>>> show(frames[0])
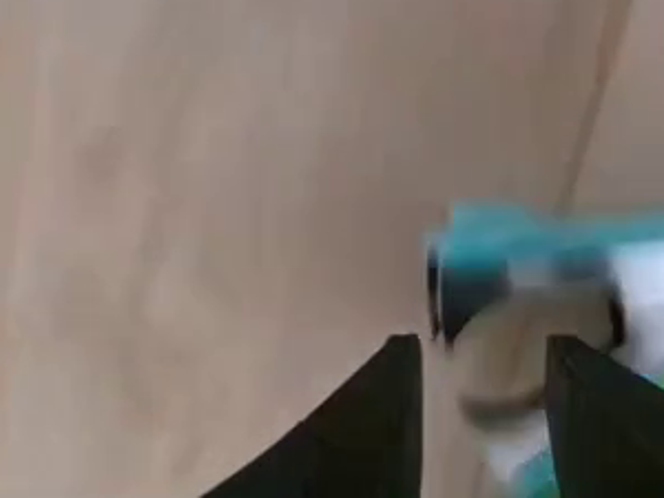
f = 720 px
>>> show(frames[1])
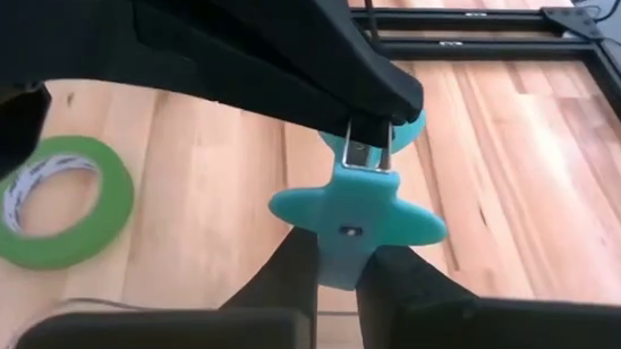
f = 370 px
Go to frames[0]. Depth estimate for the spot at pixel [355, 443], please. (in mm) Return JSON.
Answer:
{"result_mm": 71}
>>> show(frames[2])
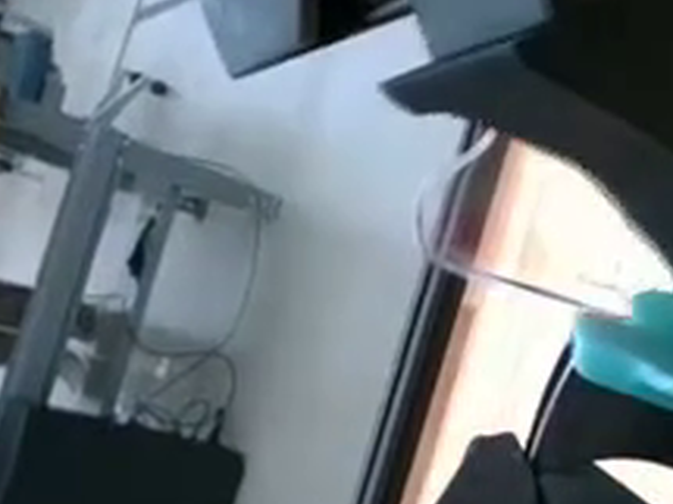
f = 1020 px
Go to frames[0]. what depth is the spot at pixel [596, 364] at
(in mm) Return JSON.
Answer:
{"result_mm": 91}
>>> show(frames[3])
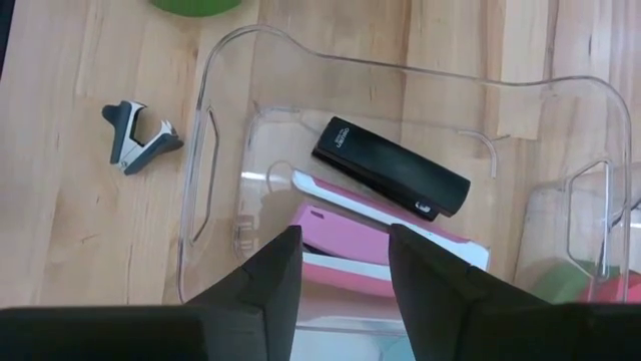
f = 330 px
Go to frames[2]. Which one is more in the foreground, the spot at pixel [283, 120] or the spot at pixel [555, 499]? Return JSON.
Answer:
{"result": "spot at pixel [555, 499]"}
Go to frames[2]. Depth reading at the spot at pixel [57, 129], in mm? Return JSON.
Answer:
{"result_mm": 3220}
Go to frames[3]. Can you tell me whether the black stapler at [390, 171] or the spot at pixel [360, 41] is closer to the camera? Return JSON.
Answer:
{"result": "black stapler at [390, 171]"}
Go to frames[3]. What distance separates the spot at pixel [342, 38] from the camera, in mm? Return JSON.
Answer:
{"result_mm": 293}
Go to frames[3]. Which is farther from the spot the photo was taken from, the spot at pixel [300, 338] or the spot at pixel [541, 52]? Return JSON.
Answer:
{"result": "spot at pixel [541, 52]"}
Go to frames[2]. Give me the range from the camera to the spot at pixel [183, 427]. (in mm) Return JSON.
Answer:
{"result_mm": 3098}
